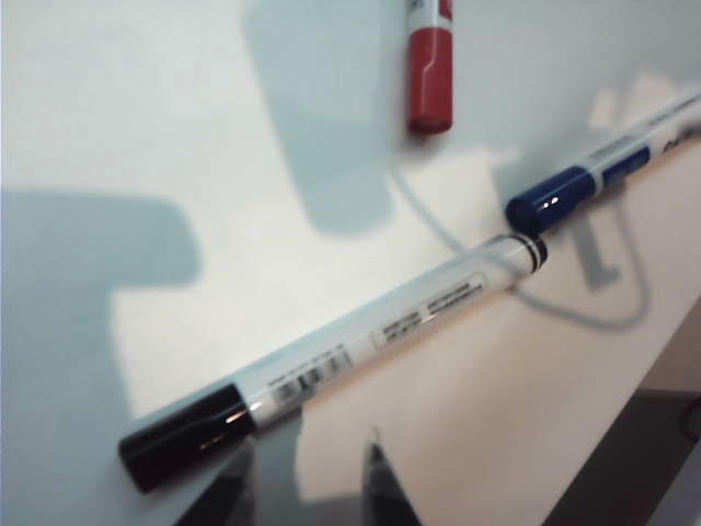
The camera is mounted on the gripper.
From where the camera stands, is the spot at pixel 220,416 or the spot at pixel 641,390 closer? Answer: The spot at pixel 220,416.
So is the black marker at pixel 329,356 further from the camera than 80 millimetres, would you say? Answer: Yes.
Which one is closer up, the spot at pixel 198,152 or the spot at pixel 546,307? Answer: The spot at pixel 198,152.
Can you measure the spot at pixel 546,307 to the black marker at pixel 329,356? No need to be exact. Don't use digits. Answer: Ninety-three millimetres.
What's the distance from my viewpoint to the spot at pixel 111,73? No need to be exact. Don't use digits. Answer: One hundred thirty-nine millimetres.
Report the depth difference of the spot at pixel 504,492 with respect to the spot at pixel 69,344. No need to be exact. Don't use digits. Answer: Forty-four millimetres.
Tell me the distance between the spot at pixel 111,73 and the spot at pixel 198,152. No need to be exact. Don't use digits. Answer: Thirty-one millimetres.
